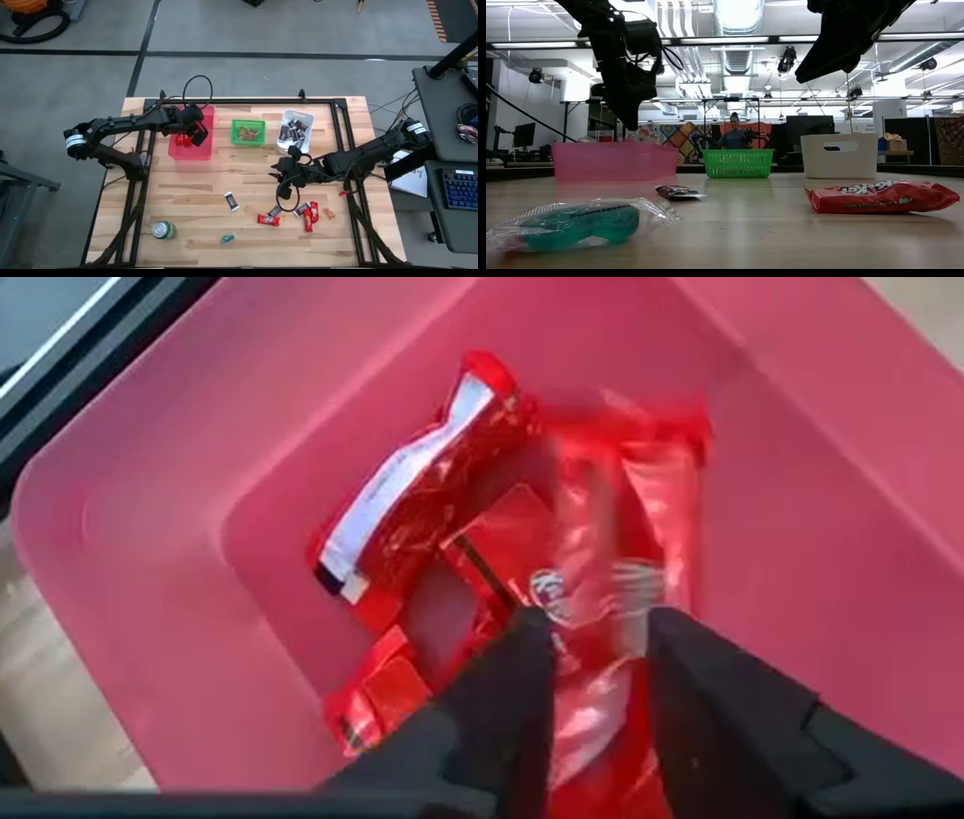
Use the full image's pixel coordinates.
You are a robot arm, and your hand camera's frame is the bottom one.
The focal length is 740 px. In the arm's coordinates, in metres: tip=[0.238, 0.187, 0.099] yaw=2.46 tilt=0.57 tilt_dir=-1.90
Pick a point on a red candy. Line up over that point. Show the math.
Red candy: pixel (630, 526)
Where the gripper would land: (650, 640)
Error right in the image ≈ -0.001 m
Error up in the image ≈ 0.025 m
Image right, in the arm's axes = (cos(yaw), sin(yaw)) = (cos(2.46), sin(2.46)) = (-0.777, 0.630)
Image up, in the arm's axes = (-sin(yaw), cos(yaw)) = (-0.630, -0.777)
Move = error right × image right + error up × image up = -0.001 × (-0.777, 0.630) + 0.025 × (-0.630, -0.777) = (-0.015, -0.020) m
Target = tip + move = (0.238, 0.187) + (-0.015, -0.020) = (0.223, 0.167) m
Distance to move = √((-0.015)² + (-0.020)²) = 0.025 m
Lined up before moving (within 0.02 m)? 0.025 ≥ 0.02, so no
